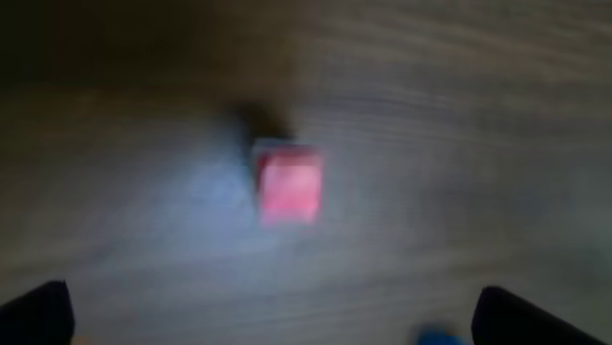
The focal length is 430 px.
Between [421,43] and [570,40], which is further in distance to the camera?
[570,40]

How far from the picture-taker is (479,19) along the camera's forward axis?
248mm

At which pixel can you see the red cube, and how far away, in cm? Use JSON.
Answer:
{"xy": [287, 182], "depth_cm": 19.5}

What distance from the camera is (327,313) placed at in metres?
0.27

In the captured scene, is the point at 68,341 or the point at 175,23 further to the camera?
the point at 175,23

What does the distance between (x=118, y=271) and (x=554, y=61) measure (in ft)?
0.92

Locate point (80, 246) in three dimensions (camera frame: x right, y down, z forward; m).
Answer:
(-0.120, 0.039, 0.221)

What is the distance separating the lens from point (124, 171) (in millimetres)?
218

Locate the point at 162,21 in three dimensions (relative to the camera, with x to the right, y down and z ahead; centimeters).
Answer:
(-7.2, -7.5, 20.6)

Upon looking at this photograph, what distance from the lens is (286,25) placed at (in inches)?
8.73

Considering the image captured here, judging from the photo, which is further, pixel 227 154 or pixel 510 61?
pixel 510 61

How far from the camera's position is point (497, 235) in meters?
0.28

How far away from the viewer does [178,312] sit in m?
0.24

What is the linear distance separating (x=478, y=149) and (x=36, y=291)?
24.4 cm

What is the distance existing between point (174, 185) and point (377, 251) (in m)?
0.13

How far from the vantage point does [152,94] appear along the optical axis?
212mm

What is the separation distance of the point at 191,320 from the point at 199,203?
0.07 m

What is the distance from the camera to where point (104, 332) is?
0.23 m
